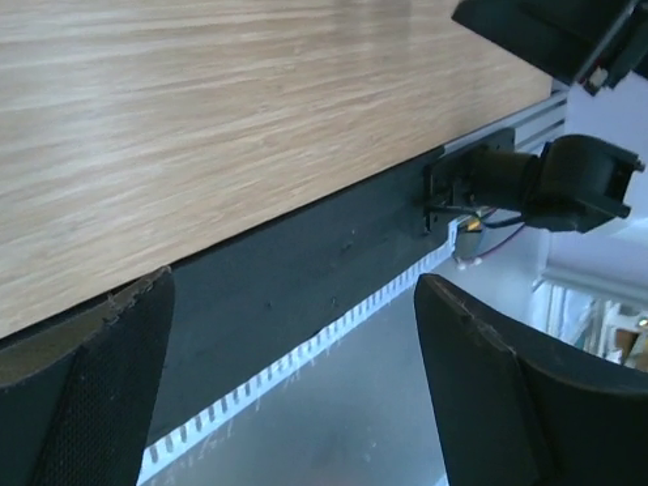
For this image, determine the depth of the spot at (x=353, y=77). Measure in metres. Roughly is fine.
0.38m.
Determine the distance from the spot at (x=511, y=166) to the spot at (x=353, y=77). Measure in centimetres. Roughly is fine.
22cm.
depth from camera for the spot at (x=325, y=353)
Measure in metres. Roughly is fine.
0.44m.
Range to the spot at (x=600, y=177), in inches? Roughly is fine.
18in.
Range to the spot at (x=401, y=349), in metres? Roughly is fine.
0.54m.
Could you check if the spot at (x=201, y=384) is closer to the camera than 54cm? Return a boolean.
True
